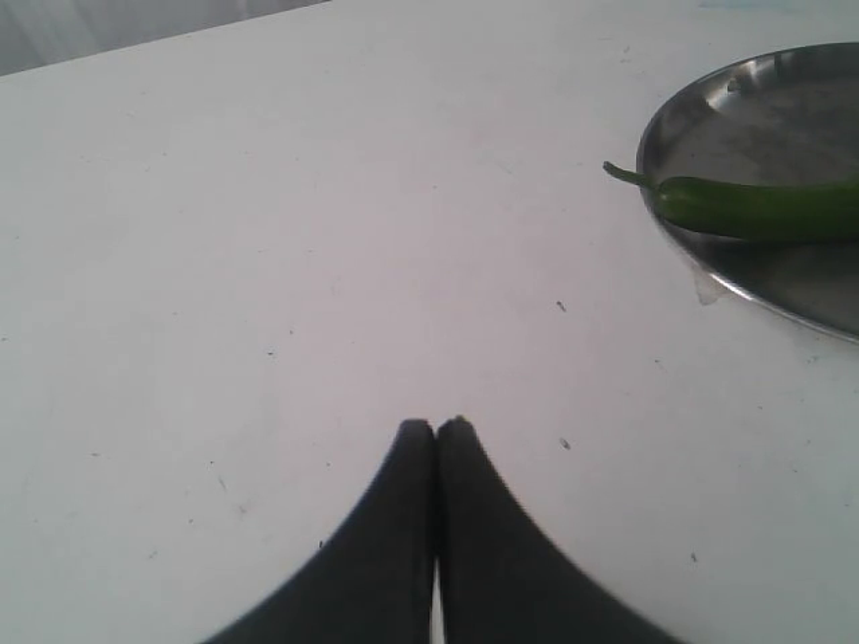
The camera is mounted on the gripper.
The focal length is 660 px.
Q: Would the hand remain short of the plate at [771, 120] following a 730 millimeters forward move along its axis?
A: no
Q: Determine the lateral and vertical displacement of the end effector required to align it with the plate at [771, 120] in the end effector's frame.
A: 20.0 centimeters right and 2.9 centimeters up
